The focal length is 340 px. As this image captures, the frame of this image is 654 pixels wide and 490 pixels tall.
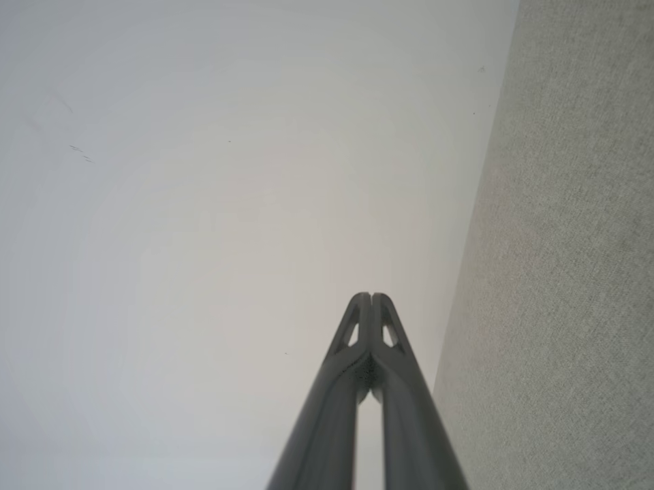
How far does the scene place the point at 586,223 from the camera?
6.71 inches

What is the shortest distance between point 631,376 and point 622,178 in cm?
9.5

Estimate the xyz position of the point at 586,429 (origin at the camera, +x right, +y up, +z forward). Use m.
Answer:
(0.146, -0.106, 0.172)

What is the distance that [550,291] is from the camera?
205mm

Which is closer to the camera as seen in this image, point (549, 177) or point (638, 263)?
point (638, 263)

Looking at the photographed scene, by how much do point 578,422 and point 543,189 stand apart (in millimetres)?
149

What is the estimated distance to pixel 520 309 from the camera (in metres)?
0.244

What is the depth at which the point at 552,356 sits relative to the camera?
0.664 ft

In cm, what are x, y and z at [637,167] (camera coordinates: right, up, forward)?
(14.2, 3.6, 13.6)

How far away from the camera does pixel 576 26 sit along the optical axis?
0.599 feet

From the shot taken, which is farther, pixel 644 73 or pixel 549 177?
pixel 549 177

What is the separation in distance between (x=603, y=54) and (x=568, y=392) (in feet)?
0.637

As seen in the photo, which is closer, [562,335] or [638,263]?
[638,263]

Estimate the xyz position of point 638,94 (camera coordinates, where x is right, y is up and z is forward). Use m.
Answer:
(0.143, 0.070, 0.135)

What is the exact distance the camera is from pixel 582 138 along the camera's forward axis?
0.176 meters

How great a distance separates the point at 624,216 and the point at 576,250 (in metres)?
0.040

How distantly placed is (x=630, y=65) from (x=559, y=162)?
0.068m

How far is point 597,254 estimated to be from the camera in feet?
0.529

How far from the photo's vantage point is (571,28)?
0.188 meters

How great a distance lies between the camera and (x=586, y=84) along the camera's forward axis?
17.3cm

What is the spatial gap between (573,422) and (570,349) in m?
0.044
